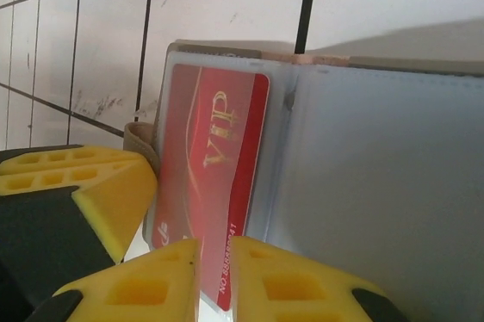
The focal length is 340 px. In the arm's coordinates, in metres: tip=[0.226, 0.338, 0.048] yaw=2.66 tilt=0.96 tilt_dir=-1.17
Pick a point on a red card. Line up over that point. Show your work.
Red card: at (208, 169)
Going straight down, the gripper lands at: (275, 238)
Error right in the image ≈ -0.028 m
Error up in the image ≈ 0.023 m
Image right, in the arm's axes = (cos(yaw), sin(yaw)) = (cos(2.66), sin(2.66)) = (-0.886, 0.463)
Image up, in the arm's axes = (-sin(yaw), cos(yaw)) = (-0.463, -0.886)
Move = error right × image right + error up × image up = -0.028 × (-0.886, 0.463) + 0.023 × (-0.463, -0.886) = (0.014, -0.033) m
New position = tip + move = (0.226, 0.338) + (0.014, -0.033) = (0.240, 0.305) m
Distance to move = √(0.014² + (-0.033)²) = 0.036 m
Lined up before moving (within 0.02 m)? 0.036 ≥ 0.02, so no
